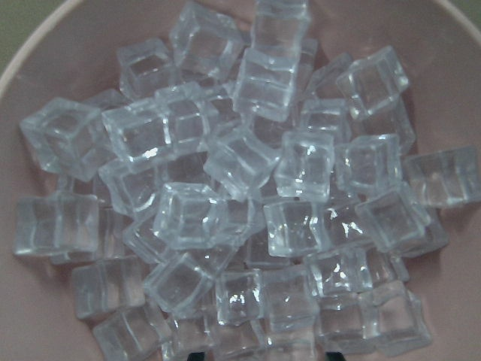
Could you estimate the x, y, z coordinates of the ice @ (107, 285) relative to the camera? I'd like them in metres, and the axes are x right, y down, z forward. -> (-0.060, 0.046, 0.158)
